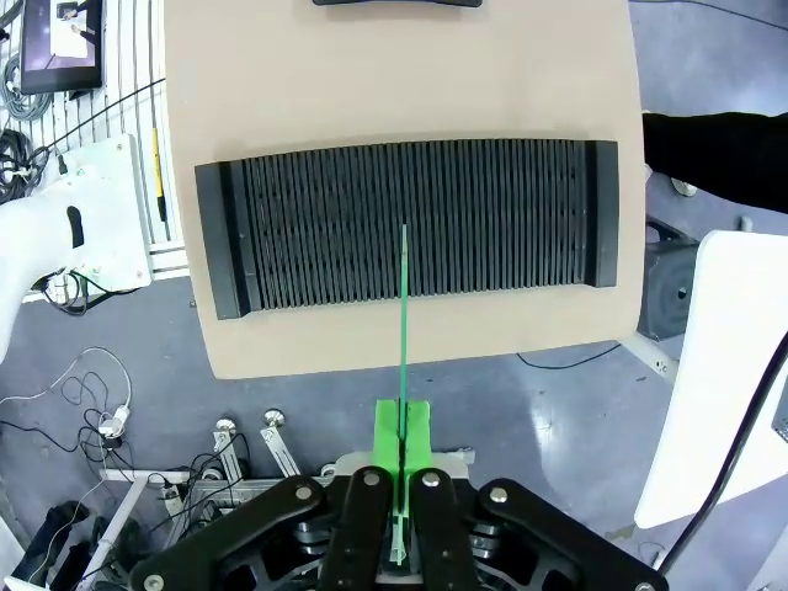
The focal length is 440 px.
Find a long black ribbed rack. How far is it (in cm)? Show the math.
Position in the image: (501, 214)
Opposite edges: (404, 143), (417, 296)
Size in pixels = √((417 − 404)² + (296 − 143)²) = 154 px
True size ≈ 17.8 cm
Distance = focal length × true size / size in pixels = 440 × 17.8 / 154 = 50.9 cm
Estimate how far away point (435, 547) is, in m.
0.08
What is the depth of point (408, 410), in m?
0.14
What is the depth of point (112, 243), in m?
0.58
